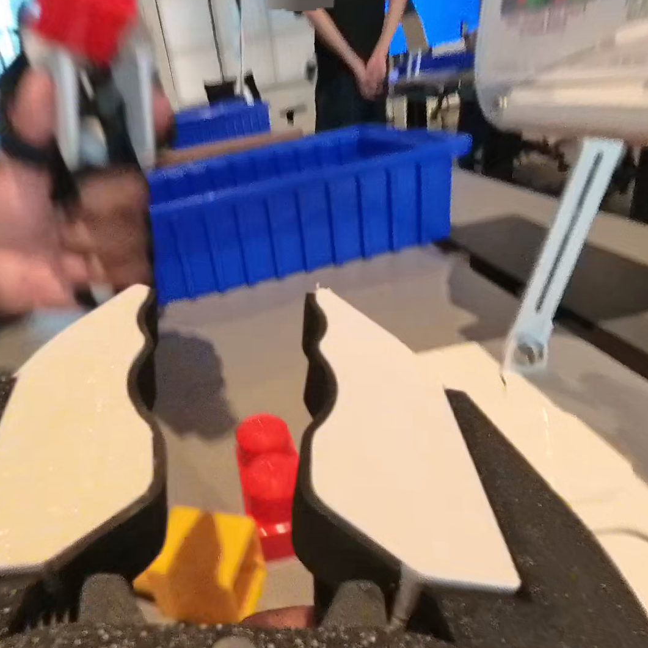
Let me check the distance from the surface at <506, 329> to the surface at <308, 316>.

Roughly 29.4 centimetres.

Distance of the surface at <308, 316> from the lens?

The surface at <308, 316> sits about 12.2 centimetres away.

Please report the distance between the lens and the surface at <126, 3>.

Approximately 16.6 centimetres.

The surface at <506, 329> is how far from the camera?

Depth: 38.6 centimetres.

Tell me the distance from the viewpoint to the surface at <645, 623>.

Roughly 6.8 centimetres.

Tell me the distance from the viewpoint to the surface at <280, 328>.

Depth: 42.1 centimetres.

